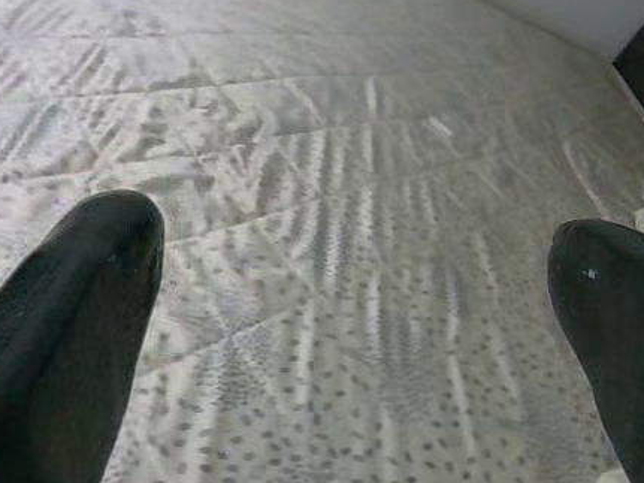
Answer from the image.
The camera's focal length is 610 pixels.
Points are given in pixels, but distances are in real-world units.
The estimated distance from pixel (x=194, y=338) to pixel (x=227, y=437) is 0.076 meters.
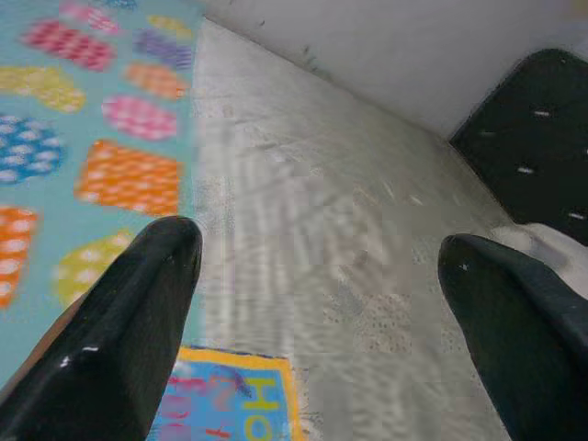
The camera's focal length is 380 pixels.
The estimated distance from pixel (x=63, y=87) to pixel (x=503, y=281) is 0.693 meters.
